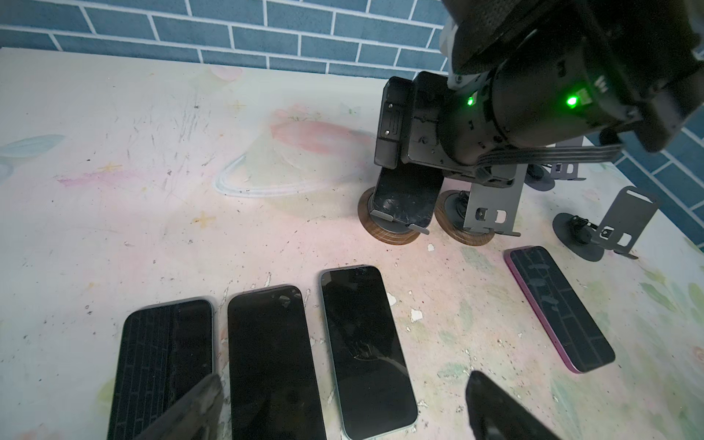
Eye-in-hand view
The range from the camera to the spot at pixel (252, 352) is 8.9 inches.
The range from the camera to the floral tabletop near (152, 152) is 13.0 inches.
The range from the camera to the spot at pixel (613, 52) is 3.7 inches.
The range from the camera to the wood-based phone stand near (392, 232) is 12.6 inches.
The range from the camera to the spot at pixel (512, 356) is 10.9 inches.
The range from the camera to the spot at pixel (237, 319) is 9.3 inches.
